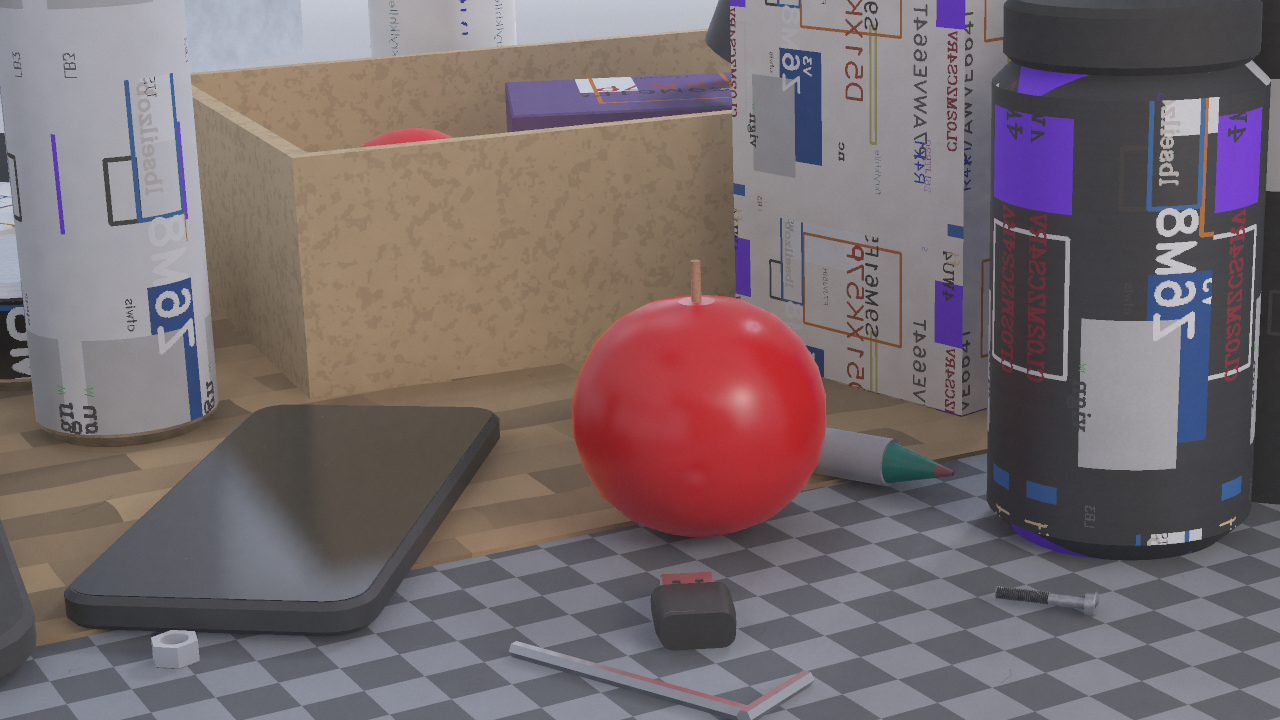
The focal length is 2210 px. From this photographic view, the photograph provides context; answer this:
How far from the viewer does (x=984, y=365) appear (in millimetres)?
641

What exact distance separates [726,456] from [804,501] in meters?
0.062

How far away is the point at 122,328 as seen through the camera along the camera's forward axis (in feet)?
2.050

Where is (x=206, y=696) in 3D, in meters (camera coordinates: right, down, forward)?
(-0.092, 0.071, 0.470)

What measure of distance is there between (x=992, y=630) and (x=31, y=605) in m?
0.215

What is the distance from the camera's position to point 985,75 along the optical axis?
61.8 cm

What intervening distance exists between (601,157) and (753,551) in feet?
0.635

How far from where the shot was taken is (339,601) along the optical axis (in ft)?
1.624

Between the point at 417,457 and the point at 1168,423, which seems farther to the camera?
the point at 417,457

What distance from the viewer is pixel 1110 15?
0.494 meters

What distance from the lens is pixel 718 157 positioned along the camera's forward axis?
714mm

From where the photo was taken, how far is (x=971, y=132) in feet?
2.030

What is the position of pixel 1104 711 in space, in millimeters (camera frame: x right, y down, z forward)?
(94, 71, 449)

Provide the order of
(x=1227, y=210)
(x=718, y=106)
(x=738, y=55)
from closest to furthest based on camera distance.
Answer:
(x=1227, y=210)
(x=738, y=55)
(x=718, y=106)

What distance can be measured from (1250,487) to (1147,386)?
0.157 ft

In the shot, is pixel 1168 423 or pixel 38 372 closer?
pixel 1168 423

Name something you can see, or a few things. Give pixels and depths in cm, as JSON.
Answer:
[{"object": "bolt", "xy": [1052, 598], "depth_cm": 49.9}, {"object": "hex key", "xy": [663, 687], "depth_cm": 46.0}]

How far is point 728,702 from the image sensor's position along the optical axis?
45.2 cm
